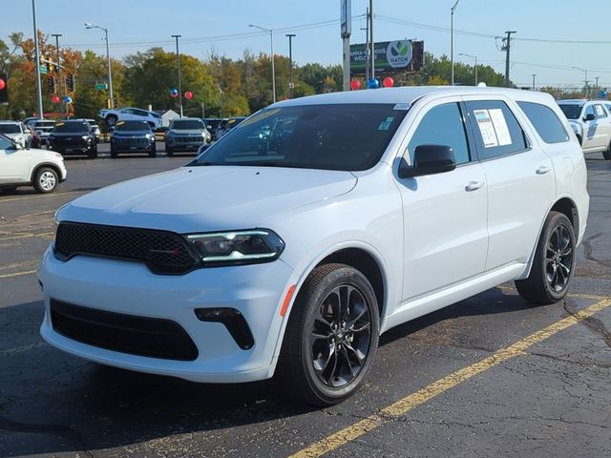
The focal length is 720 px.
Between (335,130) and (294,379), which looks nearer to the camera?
(294,379)

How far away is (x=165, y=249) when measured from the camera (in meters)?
3.66

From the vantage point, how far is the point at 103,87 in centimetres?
6681

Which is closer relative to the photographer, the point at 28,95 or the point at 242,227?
the point at 242,227

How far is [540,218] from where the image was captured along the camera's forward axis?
237 inches

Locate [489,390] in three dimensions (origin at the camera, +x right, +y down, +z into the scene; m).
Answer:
(1.12, 0.98, 4.38)

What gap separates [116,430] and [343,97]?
9.61 feet

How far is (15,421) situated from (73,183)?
1644cm

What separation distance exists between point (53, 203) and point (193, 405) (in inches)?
460

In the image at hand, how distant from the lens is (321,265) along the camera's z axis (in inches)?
158

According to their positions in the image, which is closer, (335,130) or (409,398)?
(409,398)

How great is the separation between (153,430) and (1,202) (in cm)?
1284

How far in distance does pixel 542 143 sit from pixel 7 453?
15.6 ft

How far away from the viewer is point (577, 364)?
15.9ft

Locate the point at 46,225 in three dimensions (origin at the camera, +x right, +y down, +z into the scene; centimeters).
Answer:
(-418, -5, 1162)

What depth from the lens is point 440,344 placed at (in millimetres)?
5285

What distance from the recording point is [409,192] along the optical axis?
4559 mm

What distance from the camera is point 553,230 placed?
6.17 meters

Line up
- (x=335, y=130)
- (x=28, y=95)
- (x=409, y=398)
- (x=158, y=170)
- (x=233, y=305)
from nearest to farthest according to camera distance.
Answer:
(x=233, y=305) < (x=409, y=398) < (x=335, y=130) < (x=158, y=170) < (x=28, y=95)

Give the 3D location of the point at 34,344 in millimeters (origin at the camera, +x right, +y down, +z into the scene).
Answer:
(-1996, 856, 5309)

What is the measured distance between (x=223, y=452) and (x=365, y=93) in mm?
2991

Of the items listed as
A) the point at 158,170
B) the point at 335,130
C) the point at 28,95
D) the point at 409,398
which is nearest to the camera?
the point at 409,398

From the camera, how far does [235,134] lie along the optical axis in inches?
223
